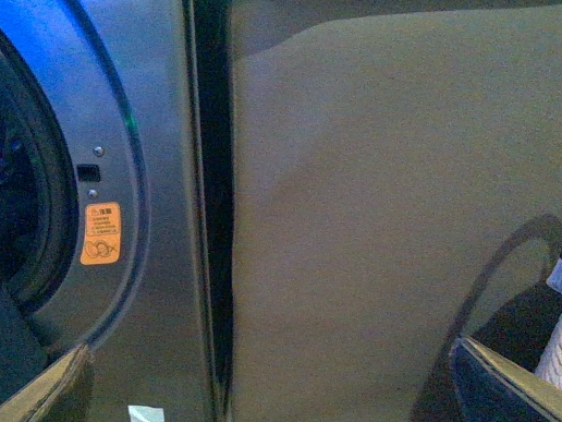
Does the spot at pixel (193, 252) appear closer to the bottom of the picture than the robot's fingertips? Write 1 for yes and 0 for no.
0

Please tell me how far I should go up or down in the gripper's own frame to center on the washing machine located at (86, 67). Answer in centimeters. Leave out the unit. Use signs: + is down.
-3.1

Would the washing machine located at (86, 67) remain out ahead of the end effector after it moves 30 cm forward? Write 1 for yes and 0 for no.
0

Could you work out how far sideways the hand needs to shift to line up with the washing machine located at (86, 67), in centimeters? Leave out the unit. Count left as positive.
10.6

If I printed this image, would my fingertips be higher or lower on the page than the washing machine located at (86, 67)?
lower

